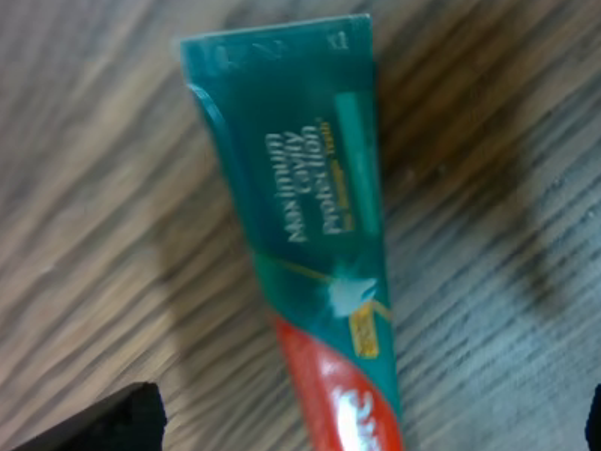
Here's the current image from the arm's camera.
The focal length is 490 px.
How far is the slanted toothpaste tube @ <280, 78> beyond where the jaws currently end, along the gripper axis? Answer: 0.6 inches
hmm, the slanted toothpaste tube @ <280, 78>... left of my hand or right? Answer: left
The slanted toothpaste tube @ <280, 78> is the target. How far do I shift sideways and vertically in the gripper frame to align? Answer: 0.6 inches left / 2.4 inches up
